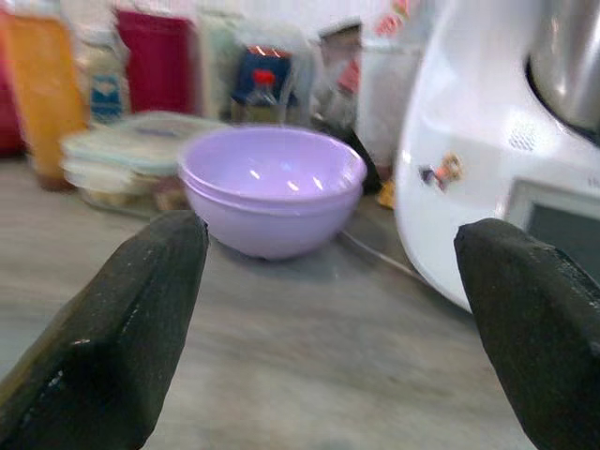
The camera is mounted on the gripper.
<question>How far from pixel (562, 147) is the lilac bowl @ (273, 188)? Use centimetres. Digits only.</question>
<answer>21.5</answer>
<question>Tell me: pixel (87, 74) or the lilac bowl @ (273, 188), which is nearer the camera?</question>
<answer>lilac bowl @ (273, 188)</answer>
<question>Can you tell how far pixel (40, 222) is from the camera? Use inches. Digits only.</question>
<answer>12.5</answer>
